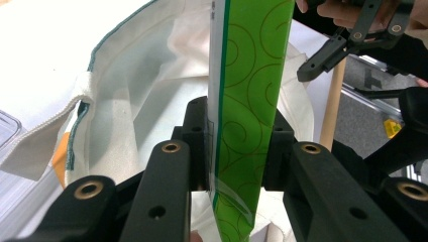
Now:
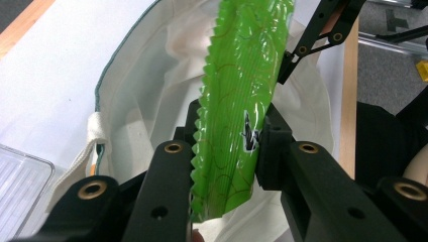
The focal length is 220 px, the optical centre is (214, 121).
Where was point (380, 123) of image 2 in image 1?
[349, 162]
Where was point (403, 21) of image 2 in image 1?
[378, 81]
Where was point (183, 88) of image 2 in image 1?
[174, 85]
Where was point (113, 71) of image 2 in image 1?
[114, 40]
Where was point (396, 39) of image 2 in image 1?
[370, 95]
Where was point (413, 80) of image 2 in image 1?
[380, 134]
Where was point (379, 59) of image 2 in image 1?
[354, 110]
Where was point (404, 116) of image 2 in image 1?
[370, 161]
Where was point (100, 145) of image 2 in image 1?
[84, 104]
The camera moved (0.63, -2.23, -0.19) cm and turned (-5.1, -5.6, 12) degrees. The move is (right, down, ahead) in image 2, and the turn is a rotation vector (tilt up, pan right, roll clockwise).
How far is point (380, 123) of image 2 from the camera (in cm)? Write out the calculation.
Same point in image 1: (349, 162)
Lens distortion: small
With the camera's turn undone = (349, 162) rotated by (5.1, 5.6, -12) degrees = (383, 111)
Shift in y = 111 − 123 = -12 px
Pixels from centre = 111 − 121 = -10 px
Depth = (focal length × move down − pixels from centre × move ahead) ÷ shift = (220 × (-2.23) − (-10) × (-0.19)) ÷ (-12) = (-490.6 − 1.9) ÷ (-12) = -492.5 ÷ (-12) = 41.0 cm
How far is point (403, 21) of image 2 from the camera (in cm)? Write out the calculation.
Same point in image 1: (378, 81)
Lens distortion: small
With the camera's turn undone = (378, 81) rotated by (5.1, 5.6, -12) degrees = (404, 16)
Shift in y = 16 − 21 = -5 px, too small to triangulate
Depth by eye ≈ 121.0 cm
